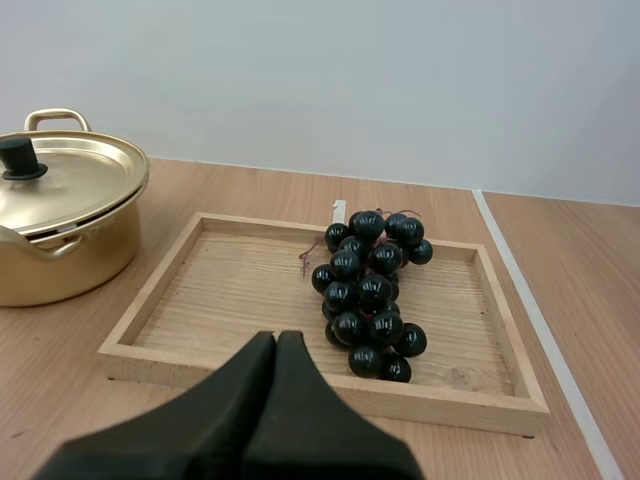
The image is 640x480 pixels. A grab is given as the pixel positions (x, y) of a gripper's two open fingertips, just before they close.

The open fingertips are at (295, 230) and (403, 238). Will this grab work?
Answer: No

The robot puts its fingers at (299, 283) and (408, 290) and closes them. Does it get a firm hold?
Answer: Yes

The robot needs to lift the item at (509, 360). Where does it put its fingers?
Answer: [[323, 255], [418, 283]]

